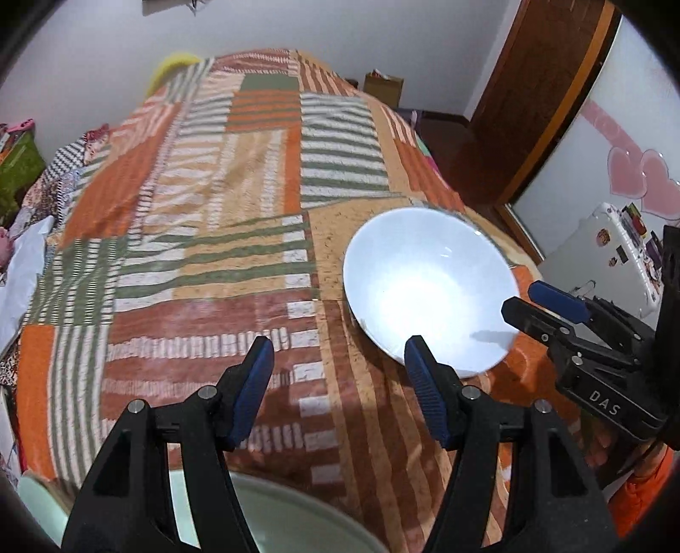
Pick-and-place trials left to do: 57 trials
- Tell me the distance from the camera to the white bowl near 429,285. Tell me briefly.
- 0.228 m, roughly.
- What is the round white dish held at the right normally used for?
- It is normally used for holding or serving food.
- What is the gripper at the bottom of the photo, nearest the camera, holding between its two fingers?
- It isn't holding anything between its fingers.
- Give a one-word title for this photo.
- Grippers
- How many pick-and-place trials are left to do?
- There are 57 trials left to do.
